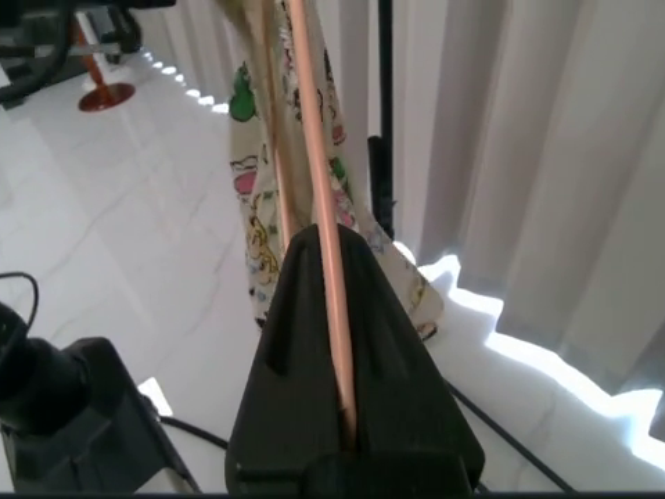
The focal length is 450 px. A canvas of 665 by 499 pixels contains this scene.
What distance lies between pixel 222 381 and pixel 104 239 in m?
0.957

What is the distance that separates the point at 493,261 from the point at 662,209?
1.592 ft

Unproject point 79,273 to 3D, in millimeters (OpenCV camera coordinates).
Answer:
(-1040, 100, 1732)

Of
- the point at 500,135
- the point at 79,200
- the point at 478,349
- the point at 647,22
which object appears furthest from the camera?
the point at 79,200

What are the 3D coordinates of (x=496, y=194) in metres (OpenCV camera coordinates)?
(0.420, -0.142, 1.206)

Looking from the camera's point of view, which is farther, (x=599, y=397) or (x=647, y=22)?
(x=599, y=397)

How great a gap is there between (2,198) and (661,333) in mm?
2762

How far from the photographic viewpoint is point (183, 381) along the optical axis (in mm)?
1345

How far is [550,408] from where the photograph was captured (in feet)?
3.965

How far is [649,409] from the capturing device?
3.726 ft

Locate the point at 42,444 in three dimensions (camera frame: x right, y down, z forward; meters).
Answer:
(-0.306, 0.206, 0.438)

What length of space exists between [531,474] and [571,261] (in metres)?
0.514

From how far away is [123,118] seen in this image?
2.550 metres

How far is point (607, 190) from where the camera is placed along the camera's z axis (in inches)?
37.40

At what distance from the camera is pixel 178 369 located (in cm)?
137.8

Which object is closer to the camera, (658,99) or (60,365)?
(60,365)

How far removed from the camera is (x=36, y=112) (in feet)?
9.261

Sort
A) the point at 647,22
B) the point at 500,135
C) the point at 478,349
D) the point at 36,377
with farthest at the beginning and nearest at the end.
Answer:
the point at 478,349 > the point at 500,135 > the point at 647,22 > the point at 36,377

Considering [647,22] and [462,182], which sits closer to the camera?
[647,22]

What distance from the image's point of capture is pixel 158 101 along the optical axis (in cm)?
262.3

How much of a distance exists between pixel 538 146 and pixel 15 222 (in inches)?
88.37

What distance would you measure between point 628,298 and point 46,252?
81.58 inches

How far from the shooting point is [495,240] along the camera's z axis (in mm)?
1287
